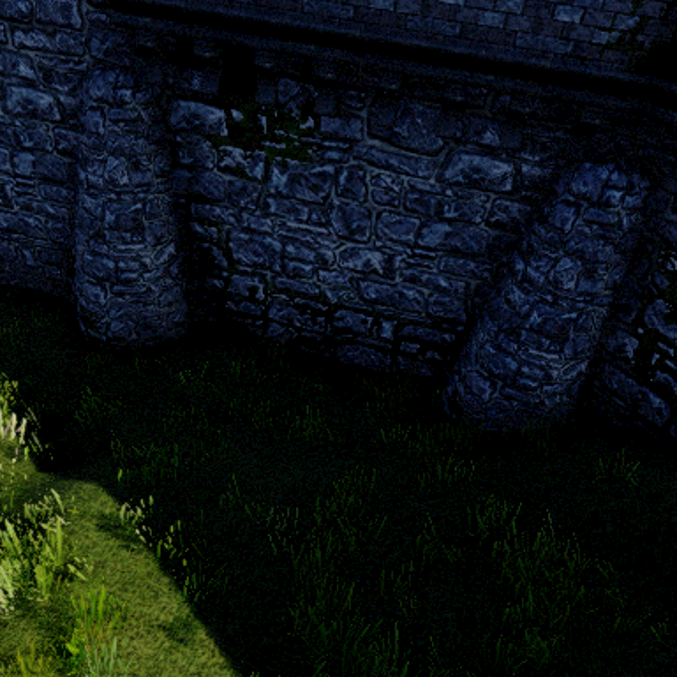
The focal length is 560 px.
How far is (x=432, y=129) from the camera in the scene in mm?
9238

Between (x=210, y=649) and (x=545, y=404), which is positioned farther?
(x=545, y=404)

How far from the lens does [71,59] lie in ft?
32.7

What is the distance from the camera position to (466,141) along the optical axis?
9227 mm

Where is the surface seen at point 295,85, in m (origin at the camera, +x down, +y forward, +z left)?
(-4.14, 9.36, 0.71)

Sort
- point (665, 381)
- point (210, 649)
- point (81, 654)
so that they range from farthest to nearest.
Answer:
1. point (665, 381)
2. point (210, 649)
3. point (81, 654)

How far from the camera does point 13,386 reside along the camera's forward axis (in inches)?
405

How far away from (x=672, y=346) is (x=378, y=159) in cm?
561

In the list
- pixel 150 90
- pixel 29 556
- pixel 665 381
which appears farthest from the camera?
pixel 150 90

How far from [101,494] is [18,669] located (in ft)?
8.49

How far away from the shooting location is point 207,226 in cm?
1135

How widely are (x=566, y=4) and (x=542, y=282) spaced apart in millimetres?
3822

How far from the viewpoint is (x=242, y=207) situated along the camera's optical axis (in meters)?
10.9

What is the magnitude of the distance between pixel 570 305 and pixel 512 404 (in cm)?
195

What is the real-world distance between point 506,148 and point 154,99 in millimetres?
6102

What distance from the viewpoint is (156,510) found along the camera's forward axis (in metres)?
7.51

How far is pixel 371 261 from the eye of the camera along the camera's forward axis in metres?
10.9

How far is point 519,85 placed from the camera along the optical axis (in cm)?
822

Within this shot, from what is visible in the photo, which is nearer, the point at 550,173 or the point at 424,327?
the point at 550,173

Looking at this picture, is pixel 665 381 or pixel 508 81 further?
pixel 665 381

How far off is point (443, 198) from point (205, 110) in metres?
4.44

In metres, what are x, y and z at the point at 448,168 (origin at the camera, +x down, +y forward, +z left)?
(-2.83, 9.54, -1.84)

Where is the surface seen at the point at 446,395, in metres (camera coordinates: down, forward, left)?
(1.12, 10.91, -2.09)
